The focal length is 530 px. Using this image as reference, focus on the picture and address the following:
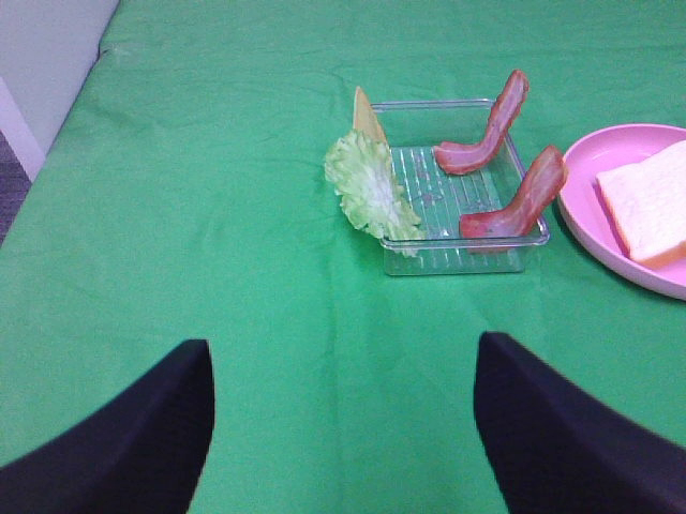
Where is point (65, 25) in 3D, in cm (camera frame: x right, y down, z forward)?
(-32.1, -24.4, 62.4)

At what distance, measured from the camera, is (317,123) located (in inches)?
23.43

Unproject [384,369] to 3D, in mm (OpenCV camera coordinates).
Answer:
(32, 101, 391)

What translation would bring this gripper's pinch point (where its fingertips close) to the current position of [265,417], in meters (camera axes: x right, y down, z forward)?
(-0.052, 0.095, 0.247)

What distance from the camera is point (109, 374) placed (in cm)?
39.1

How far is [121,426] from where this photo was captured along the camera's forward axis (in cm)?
8.1

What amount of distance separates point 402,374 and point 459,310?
0.08 meters

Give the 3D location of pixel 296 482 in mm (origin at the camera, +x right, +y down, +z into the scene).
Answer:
(-28, 159, 339)

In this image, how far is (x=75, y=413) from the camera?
0.37 meters

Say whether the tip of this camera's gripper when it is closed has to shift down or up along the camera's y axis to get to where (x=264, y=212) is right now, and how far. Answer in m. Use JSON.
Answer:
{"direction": "up", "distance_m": 0.052}

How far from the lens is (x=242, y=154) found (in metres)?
0.56

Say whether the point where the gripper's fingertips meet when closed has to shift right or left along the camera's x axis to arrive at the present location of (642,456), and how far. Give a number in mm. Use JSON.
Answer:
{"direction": "right", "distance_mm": 40}

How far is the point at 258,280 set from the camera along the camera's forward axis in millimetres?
447

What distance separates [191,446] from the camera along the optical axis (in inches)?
4.10

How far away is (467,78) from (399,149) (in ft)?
0.55

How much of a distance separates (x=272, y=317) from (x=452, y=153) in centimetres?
26.2

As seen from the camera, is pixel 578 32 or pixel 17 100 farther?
pixel 578 32

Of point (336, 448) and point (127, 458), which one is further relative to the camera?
point (336, 448)

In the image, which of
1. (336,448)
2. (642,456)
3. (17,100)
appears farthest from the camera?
(17,100)

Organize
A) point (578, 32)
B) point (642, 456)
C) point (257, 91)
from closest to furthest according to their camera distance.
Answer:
point (642, 456) → point (257, 91) → point (578, 32)

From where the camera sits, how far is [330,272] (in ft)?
1.48

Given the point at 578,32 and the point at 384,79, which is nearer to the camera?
the point at 384,79

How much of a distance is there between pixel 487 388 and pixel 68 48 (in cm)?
67.0

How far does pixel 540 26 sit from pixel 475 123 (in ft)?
0.96

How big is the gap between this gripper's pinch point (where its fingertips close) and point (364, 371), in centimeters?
28.0

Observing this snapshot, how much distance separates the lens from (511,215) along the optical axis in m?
0.47

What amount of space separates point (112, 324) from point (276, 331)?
0.13m
